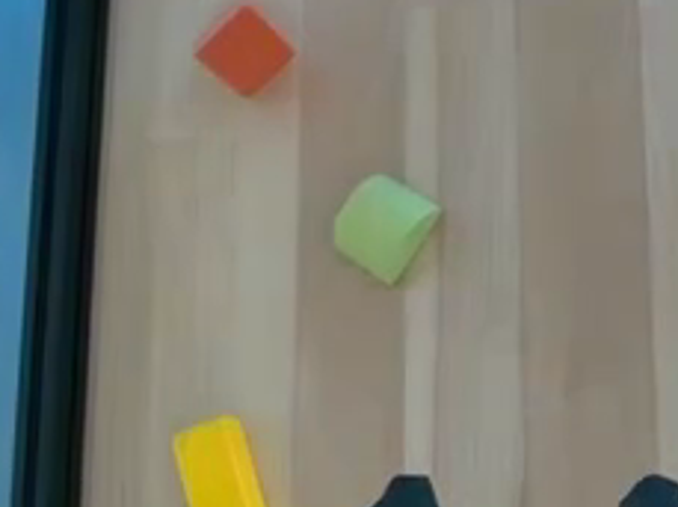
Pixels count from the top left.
**I need the width of the light green block at [386, 217]. Give it in millimetres. Digits only.**
34

**Estimate the real-world distance between the yellow block at [208, 449] and the light green block at [386, 217]. Give it in millimetres. Digits only.**
115

**So how far away from us is the light green block at [386, 217] in this picture in millimetres? Digits only.**
370

